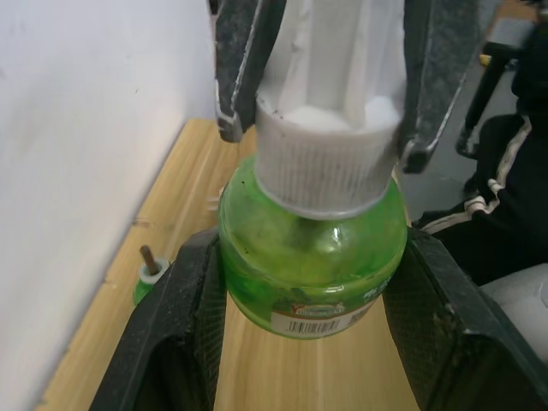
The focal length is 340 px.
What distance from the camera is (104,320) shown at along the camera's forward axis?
25.9 cm

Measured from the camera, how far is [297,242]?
0.063m

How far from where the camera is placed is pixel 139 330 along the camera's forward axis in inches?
2.28

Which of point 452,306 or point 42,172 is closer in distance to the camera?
point 452,306

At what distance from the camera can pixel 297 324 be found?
7.3 cm

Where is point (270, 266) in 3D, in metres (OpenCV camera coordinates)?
(-0.001, 0.012, 0.065)

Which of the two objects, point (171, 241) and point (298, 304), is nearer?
point (298, 304)

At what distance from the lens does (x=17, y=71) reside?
0.203 m

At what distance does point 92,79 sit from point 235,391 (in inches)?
10.35

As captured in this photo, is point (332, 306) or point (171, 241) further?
point (171, 241)

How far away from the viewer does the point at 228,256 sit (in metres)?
0.073

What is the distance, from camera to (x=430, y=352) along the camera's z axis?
0.207ft

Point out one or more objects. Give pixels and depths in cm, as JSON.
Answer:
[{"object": "green bottle", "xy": [313, 256], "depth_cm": 6.3}]

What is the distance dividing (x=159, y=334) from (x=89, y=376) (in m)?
0.225

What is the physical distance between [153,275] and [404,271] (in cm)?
20.3

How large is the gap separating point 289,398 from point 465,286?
0.625ft

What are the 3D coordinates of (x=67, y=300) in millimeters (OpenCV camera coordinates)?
(-155, 72, 250)

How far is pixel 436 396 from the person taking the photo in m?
0.062
